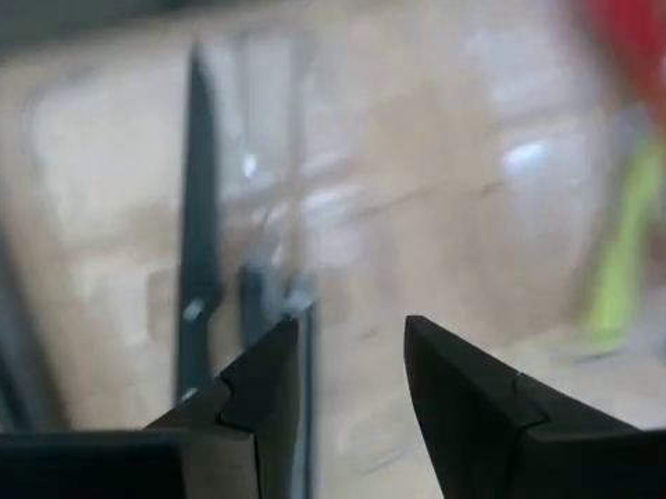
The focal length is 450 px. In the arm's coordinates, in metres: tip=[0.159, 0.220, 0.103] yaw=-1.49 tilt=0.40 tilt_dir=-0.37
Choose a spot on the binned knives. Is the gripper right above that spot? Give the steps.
Binned knives: at (196, 236)
Where the gripper would land: (287, 296)
Error right in the image ≈ -0.042 m
Error up in the image ≈ 0.028 m
Image right, in the arm's axes = (cos(yaw), sin(yaw)) = (cos(-1.49), sin(-1.49)) = (0.081, -0.997)
Image up, in the arm's axes = (-sin(yaw), cos(yaw)) = (0.997, 0.081)
Move = error right × image right + error up × image up = -0.042 × (0.081, -0.997) + 0.028 × (0.997, 0.081) = (0.025, 0.044) m
Target = tip + move = (0.159, 0.220) + (0.025, 0.044) = (0.184, 0.264) m
Distance to move = √(0.025² + 0.044²) = 0.051 m
Lined up (within 0.02 m)? 0.051 ≥ 0.02, so no
